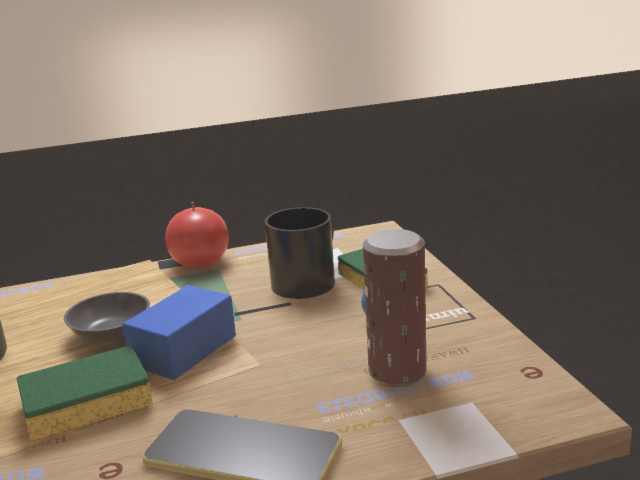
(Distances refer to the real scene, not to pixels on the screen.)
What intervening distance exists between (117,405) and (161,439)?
67mm

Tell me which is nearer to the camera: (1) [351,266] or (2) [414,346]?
(2) [414,346]

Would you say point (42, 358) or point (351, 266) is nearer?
point (42, 358)

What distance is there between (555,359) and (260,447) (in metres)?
1.831

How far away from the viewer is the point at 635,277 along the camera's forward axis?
2739 millimetres

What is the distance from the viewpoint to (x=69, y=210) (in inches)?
150.28

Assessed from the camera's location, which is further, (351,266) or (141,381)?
(351,266)

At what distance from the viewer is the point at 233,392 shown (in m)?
0.701

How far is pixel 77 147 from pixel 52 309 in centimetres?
432.5

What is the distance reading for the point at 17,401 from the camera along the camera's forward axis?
27.94 inches

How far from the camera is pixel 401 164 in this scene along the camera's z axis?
417.5cm

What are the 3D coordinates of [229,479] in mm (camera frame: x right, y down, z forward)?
(-68, 181, 584)

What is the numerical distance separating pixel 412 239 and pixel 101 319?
374mm

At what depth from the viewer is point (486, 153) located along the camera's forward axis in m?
4.264

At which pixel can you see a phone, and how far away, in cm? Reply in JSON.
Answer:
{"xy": [241, 448], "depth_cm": 61.2}

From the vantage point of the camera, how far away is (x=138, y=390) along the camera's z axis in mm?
677

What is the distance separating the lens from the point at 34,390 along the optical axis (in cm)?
67.1

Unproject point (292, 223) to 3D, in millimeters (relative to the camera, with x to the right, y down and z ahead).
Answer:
(-32, -19, 910)

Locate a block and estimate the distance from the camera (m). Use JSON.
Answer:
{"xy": [181, 330], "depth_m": 0.722}
